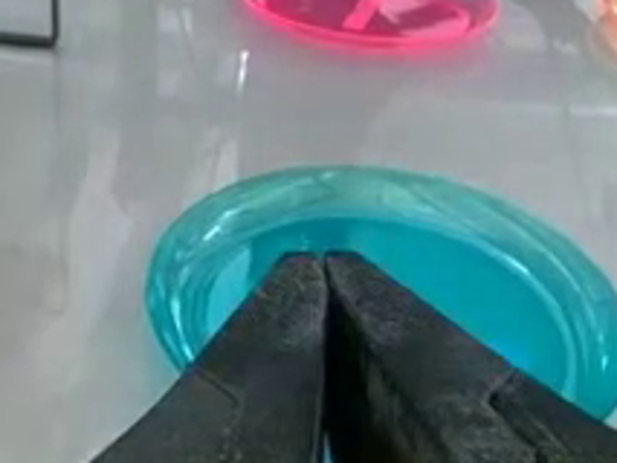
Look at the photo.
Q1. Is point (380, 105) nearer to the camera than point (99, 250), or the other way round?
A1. point (99, 250)

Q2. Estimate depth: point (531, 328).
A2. approximately 31.7 cm

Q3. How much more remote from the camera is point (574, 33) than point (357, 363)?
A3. approximately 47.3 cm

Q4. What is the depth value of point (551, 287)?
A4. approximately 33.1 cm

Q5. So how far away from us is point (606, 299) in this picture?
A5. approximately 32.5 cm

